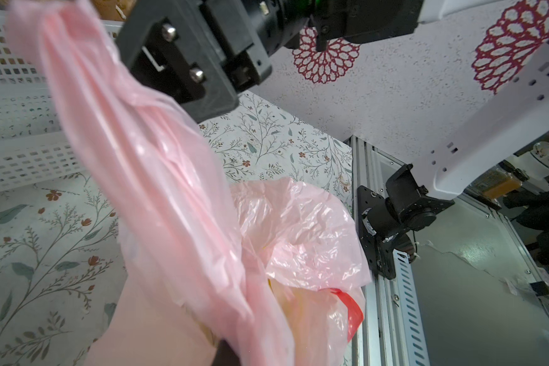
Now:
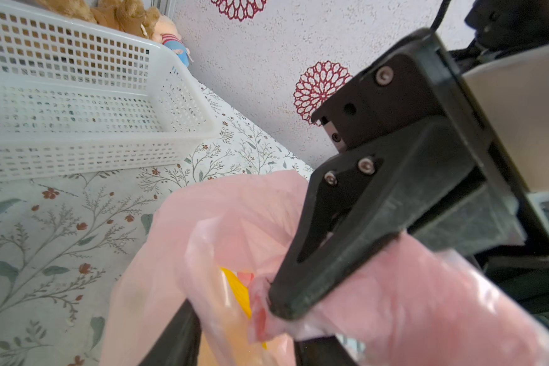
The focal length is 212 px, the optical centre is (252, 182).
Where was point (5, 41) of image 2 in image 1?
out of view
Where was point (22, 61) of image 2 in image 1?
[7, 71]
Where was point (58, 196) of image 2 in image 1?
[60, 197]
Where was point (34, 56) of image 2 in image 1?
[16, 63]
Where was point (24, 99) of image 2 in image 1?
[17, 108]
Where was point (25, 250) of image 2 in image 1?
[37, 250]
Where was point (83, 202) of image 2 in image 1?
[85, 199]
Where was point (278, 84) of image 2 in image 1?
hidden
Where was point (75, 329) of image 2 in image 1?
[90, 316]
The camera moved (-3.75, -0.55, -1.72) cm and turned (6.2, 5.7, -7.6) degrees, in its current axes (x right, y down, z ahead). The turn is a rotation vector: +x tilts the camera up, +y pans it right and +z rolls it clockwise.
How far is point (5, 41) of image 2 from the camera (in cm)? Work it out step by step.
Match in image 1: out of view, so can't triangulate
Depth by eye ≈ 31.2 cm
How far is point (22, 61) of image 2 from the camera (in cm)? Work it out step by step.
Match in image 1: (7, 71)
Lens distortion: small, but non-square pixels can throw off triangulation
Depth by eye ≈ 33.9 cm
